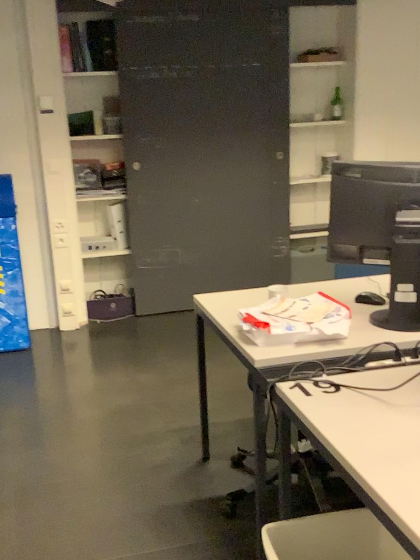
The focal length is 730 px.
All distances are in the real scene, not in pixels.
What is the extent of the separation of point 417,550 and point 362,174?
148cm

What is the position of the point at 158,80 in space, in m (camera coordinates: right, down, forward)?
(-0.34, -1.31, 4.87)

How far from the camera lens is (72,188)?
4839 mm

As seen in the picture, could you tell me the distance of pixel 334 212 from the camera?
2.56 m

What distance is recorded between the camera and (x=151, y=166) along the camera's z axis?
497cm

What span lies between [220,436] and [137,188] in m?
2.15

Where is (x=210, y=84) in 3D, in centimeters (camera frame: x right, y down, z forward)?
(0, -131, 497)

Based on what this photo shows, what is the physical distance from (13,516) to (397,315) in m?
1.59

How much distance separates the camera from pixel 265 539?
2.04 meters

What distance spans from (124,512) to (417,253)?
143 centimetres

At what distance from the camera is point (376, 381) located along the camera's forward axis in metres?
2.01

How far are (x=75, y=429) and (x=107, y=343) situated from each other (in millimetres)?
1269

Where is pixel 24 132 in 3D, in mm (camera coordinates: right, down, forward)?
(-1183, -935, 4681)

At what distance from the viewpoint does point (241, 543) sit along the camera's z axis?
2510 mm

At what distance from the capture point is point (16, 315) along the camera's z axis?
4.46 meters

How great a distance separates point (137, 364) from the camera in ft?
14.1

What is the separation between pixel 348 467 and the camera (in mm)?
1561
